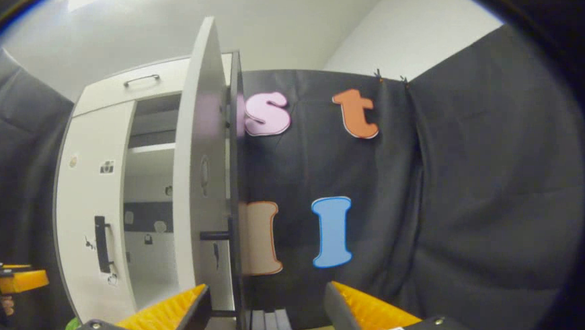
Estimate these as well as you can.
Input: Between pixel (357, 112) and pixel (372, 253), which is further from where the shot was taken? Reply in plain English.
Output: Of pixel (372, 253) and pixel (357, 112), the one sitting further away is pixel (357, 112).
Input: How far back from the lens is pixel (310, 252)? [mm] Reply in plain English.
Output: The camera is separated from pixel (310, 252) by 574 mm.
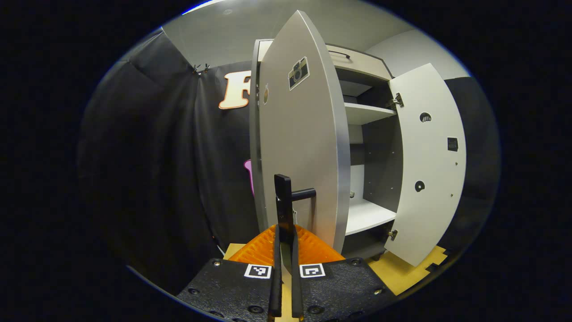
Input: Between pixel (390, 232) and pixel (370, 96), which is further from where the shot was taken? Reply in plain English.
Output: Of pixel (370, 96) and pixel (390, 232), the one sitting further away is pixel (370, 96).
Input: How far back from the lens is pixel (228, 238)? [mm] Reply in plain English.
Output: The camera is separated from pixel (228, 238) by 766 mm.
